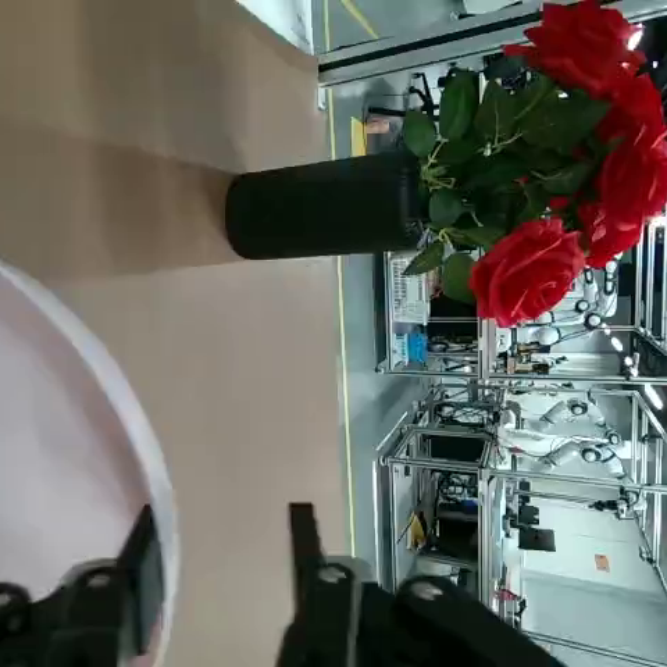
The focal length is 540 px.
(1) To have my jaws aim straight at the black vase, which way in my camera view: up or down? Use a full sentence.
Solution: In my own camera frame, to point at the black vase I have to go up.
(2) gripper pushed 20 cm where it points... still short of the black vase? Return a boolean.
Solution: true
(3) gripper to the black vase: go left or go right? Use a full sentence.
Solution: In this image, the black vase sits on the gripper's right.
